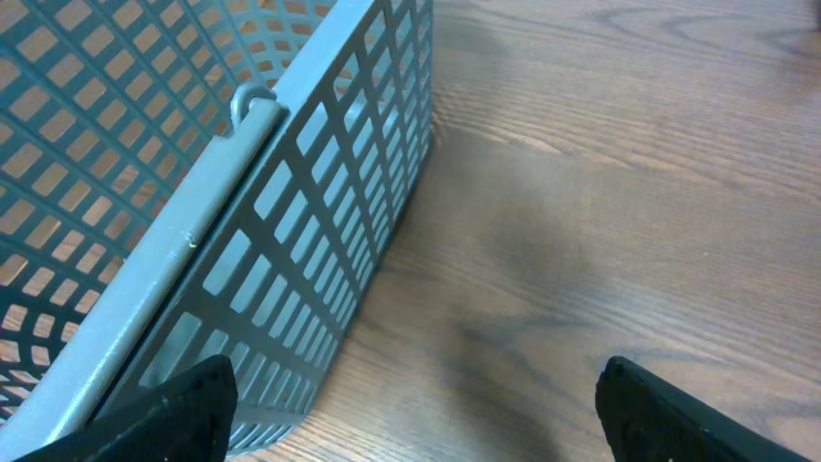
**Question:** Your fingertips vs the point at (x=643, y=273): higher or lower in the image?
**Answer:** lower

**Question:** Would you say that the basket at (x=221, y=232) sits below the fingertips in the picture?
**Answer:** no

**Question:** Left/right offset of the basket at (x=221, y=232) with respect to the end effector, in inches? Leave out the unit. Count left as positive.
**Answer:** 2.3

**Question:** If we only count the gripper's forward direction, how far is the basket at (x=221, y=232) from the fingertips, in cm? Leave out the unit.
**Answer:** 4.2

